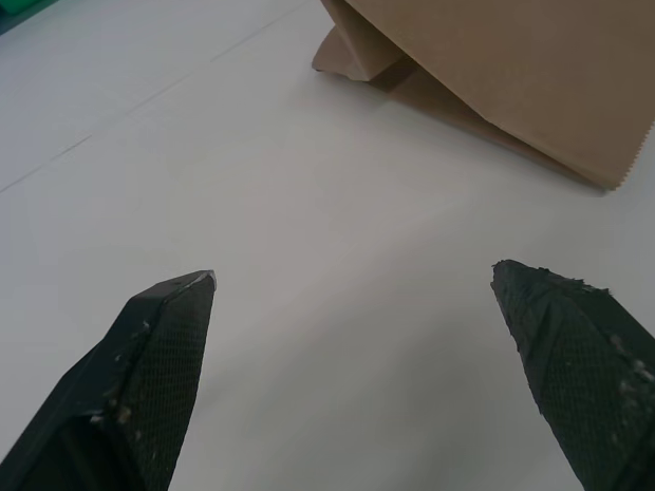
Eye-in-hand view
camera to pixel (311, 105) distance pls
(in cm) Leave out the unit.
24.3
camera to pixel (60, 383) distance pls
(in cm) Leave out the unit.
6.1
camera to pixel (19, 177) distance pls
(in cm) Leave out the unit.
28.8
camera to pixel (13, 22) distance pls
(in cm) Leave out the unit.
38.9
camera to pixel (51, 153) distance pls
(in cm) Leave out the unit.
29.2
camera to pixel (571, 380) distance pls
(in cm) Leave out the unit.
7.3
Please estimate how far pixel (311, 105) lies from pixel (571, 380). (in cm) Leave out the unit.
20.6
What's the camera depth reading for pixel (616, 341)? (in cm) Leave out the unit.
6.3
